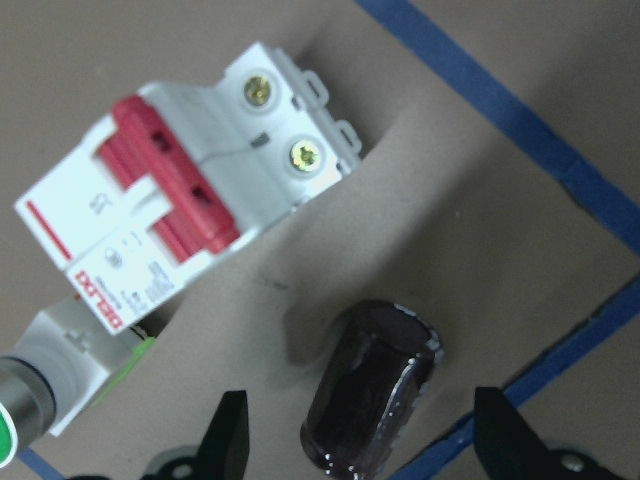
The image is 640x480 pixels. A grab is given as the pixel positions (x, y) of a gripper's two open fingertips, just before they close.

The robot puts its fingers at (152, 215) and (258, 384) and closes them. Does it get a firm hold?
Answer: No

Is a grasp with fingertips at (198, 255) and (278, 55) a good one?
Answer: No

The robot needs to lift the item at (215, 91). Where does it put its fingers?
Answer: [[136, 82], [277, 278]]

